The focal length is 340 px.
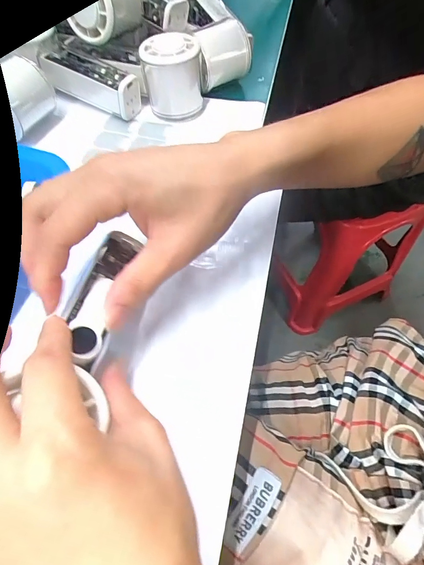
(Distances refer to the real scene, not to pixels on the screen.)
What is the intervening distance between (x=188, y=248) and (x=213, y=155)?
54 millimetres

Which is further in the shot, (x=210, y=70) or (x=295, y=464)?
(x=210, y=70)

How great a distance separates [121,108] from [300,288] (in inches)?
27.72

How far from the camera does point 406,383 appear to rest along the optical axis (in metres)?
0.340

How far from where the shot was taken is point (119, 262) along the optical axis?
22.0 cm

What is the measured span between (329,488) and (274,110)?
1.836ft

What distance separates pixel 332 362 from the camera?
398 millimetres

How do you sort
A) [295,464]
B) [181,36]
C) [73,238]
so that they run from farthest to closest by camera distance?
[181,36], [295,464], [73,238]

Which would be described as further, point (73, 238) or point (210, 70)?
point (210, 70)

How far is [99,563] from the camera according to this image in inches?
4.34

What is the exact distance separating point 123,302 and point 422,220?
861 millimetres

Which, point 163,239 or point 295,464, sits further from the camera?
point 295,464

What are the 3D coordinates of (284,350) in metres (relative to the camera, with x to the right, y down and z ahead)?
(0.228, 0.215, 1.065)

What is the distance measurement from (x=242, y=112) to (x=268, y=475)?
0.358 metres

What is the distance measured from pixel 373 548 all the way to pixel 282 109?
1.982 feet

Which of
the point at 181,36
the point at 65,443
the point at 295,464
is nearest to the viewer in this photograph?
the point at 65,443

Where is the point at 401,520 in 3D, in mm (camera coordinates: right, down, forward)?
(146, 184, 261)

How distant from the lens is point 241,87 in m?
0.386

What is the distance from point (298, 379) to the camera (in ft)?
1.204

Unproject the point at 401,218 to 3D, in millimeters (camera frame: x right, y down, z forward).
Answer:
(407, -138, 728)

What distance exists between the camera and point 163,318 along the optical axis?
23.7 cm

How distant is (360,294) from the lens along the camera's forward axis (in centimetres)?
95.9

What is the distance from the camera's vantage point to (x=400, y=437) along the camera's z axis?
0.302 metres
